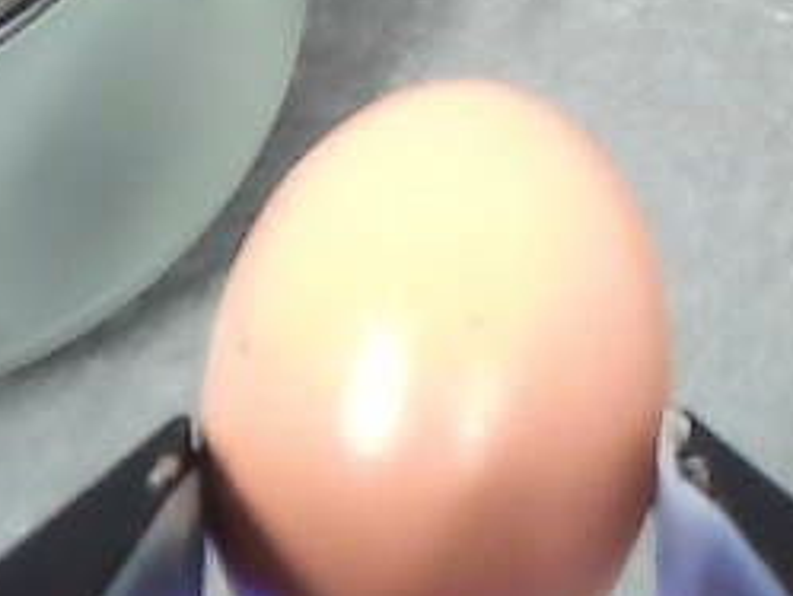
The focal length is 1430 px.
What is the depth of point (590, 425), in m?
0.117
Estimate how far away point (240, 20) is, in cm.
36.4
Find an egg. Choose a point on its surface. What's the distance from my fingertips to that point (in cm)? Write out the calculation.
Where the fingertips would meet: at (431, 454), depth ≈ 13.4 cm
Egg: at (441, 348), depth ≈ 11.4 cm
Ahead = object depth − fingertip depth = 11.4 − 13.4 = -2.0 cm
Right of the fingertips ≈ 0.1 cm
Down from the fingertips ≈ -1.2 cm
Straight-line distance = √(ahead² + right² + down²) = √((-2.0)² + 0.1² + (-1.2)²) = 2.3 cm
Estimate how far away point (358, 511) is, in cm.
11.2
